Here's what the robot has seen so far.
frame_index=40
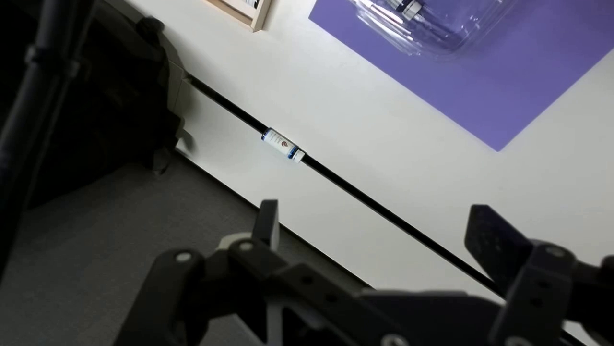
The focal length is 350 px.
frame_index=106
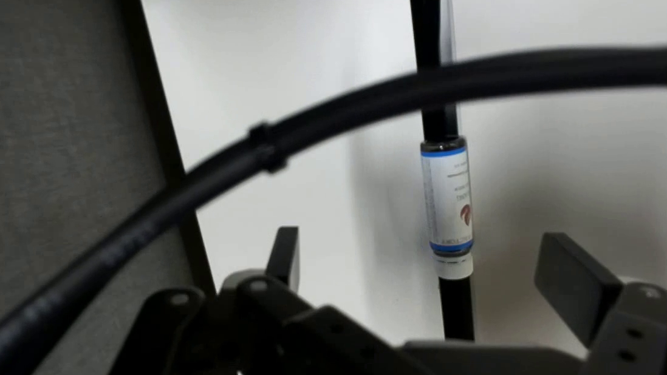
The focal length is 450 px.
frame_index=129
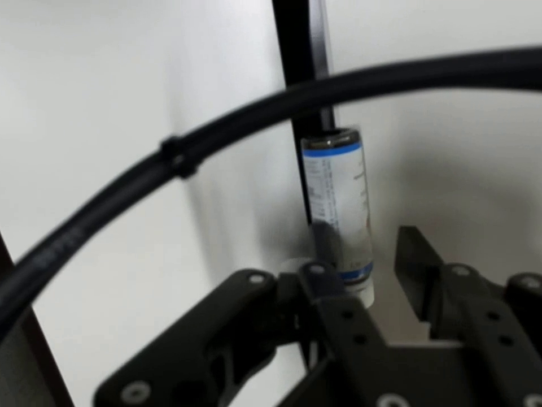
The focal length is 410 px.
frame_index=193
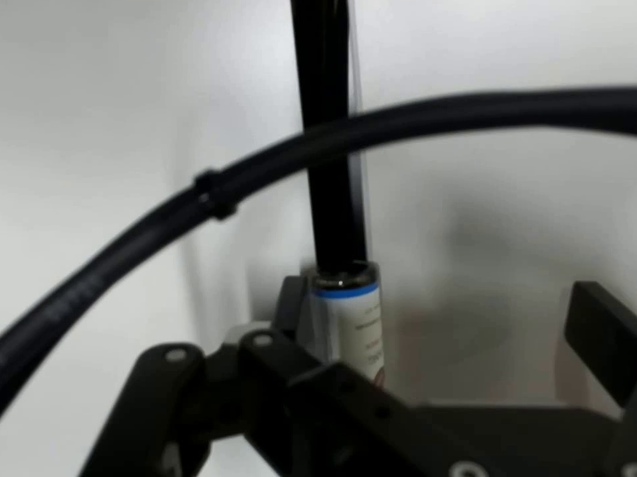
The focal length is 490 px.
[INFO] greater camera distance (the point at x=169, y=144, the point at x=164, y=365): the point at x=169, y=144
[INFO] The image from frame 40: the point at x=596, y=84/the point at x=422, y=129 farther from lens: the point at x=422, y=129
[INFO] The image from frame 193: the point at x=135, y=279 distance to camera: 190 millimetres
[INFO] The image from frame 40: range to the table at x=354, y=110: 544 millimetres
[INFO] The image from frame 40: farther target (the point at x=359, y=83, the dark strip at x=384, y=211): the dark strip at x=384, y=211
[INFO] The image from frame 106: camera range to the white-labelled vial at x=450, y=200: 245 millimetres
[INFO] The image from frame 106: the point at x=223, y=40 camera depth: 268 millimetres
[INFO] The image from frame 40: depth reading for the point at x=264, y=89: 584 millimetres
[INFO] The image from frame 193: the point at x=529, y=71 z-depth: 157 millimetres
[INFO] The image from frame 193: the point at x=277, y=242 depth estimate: 180 millimetres
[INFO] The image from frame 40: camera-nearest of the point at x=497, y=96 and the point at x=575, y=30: the point at x=575, y=30
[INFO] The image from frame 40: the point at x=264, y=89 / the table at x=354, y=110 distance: 156 millimetres
